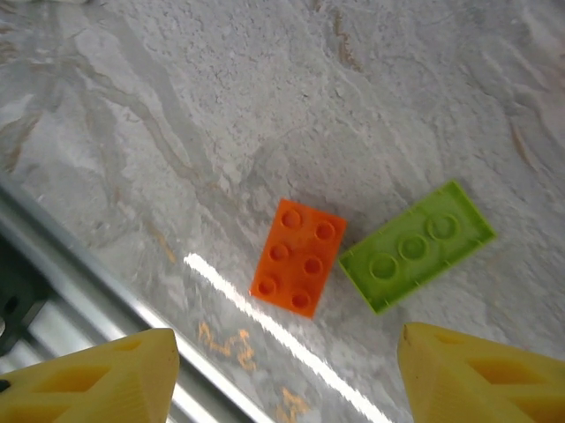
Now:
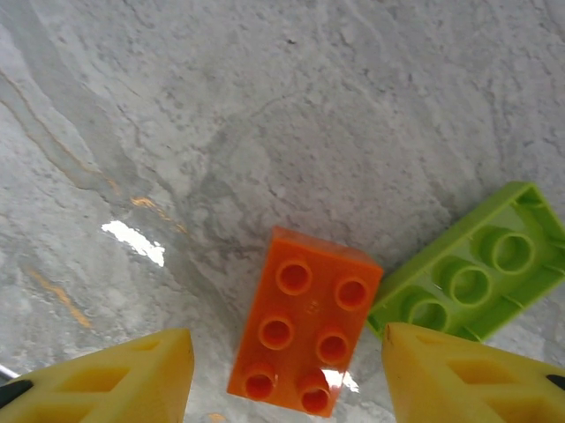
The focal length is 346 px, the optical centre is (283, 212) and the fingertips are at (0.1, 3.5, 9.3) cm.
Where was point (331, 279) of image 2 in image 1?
[312, 223]
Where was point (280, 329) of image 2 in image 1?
[281, 250]
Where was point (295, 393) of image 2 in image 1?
[288, 295]
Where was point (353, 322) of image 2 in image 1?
[325, 250]
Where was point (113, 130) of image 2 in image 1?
[202, 145]
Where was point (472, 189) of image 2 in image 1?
[423, 187]
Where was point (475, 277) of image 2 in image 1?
[419, 243]
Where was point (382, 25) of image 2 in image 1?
[361, 85]
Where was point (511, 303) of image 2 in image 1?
[443, 262]
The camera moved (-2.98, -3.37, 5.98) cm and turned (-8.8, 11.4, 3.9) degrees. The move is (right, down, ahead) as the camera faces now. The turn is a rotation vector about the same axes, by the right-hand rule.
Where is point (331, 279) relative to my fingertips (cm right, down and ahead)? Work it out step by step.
Match in image 1: (312, 223)
Lens distortion: small
With the camera's turn undone = (312, 223) rotated by (8.8, -11.4, -3.9) degrees = (242, 170)
Disparity in y = 170 - 279 = -109 px
Pixels from centre = 170 - 212 = -42 px
Depth = (focal length * move down - pixels from centre * move ahead) / disparity = (346 * (-3.37) - (-42) * 5.98) / (-109) = (-1166.02 - (-251.16)) / (-109) = -914.86 / (-109) = 8.4 cm
Right of the camera = (x - centre x) * depth / focal length = (331 - 283) * 8.4 / 346 = 1.2 cm
Down from the camera = (y - centre y) * depth / focal length = (279 - 212) * 8.4 / 346 = 1.6 cm
From the fingertips = (right, down, depth) - fingertips = (1.2, 1.6, 8.4) - (0.1, 3.5, 9.3) = (1.1, -1.9, -0.9) cm
Would closing now pinch that exact spot? no
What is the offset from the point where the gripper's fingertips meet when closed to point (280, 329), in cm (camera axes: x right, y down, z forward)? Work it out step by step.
Match in image 1: (281, 250)
Lens distortion: small
With the camera's turn undone = (281, 250) rotated by (8.8, -11.4, -3.9) degrees = (212, 199)
Disparity in y = 199 - 329 = -130 px
Pixels from centre = 199 - 212 = -13 px
Depth = (focal length * move down - pixels from centre * move ahead) / disparity = (346 * (-3.37) - (-13) * 5.98) / (-130) = (-1166.02 - (-77.74)) / (-130) = -1088.28 / (-130) = 8.4 cm
Right of the camera = (x - centre x) * depth / focal length = (280 - 283) * 8.4 / 346 = -0.1 cm
Down from the camera = (y - centre y) * depth / focal length = (329 - 212) * 8.4 / 346 = 2.8 cm
From the fingertips = (right, down, depth) - fingertips = (-0.1, 2.8, 8.4) - (0.1, 3.5, 9.3) = (-0.2, -0.7, -0.9) cm
Would closing now pinch that exact spot? maybe
